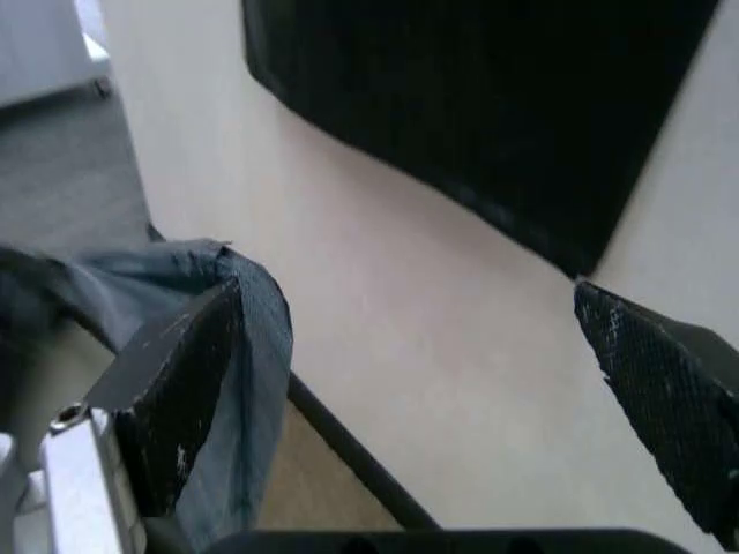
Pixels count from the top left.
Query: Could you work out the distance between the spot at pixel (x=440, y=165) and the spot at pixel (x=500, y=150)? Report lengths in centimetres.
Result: 3.7 centimeters
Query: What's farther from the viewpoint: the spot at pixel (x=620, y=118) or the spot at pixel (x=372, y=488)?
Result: The spot at pixel (x=372, y=488)
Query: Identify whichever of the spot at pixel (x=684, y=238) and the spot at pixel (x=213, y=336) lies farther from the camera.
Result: The spot at pixel (x=684, y=238)
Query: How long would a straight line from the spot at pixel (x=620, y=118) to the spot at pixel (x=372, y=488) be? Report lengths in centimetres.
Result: 45.3 centimeters
